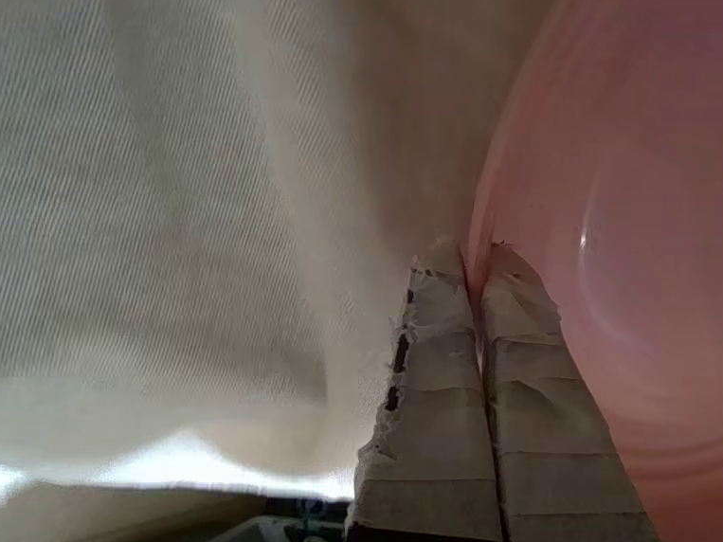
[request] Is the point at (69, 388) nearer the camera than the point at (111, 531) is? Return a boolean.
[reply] true
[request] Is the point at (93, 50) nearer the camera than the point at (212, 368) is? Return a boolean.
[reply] true
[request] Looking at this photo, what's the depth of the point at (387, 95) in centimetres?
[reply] 13.1 cm
